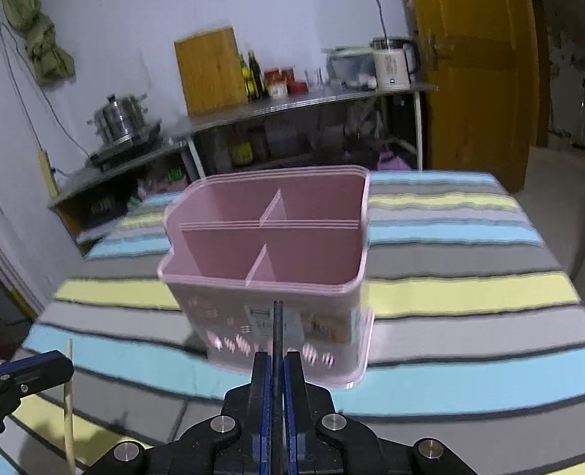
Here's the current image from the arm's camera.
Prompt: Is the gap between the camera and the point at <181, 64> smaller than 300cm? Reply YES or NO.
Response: YES

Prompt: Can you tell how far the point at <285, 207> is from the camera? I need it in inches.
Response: It's roughly 9.9in from the lens.

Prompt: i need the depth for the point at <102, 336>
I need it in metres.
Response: 0.315m, roughly.

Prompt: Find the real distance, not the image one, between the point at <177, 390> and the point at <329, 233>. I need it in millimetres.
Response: That's roughly 195mm.

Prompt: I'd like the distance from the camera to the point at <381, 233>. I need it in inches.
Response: It's 14.8in away.

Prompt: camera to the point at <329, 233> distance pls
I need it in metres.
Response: The point at <329, 233> sits about 0.200m away.

